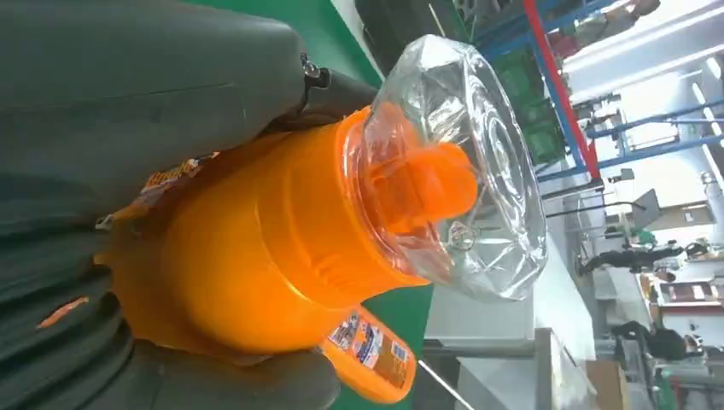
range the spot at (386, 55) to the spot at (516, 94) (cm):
196
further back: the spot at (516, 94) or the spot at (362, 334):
spot at (516, 94)
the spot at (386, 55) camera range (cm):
75
